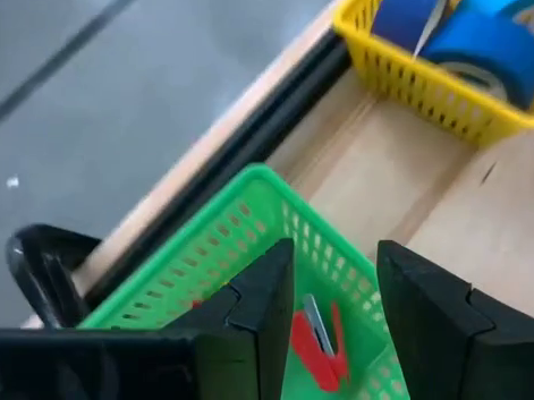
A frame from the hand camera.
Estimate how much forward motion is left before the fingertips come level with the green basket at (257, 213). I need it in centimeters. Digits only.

7

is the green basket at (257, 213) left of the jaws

Yep.

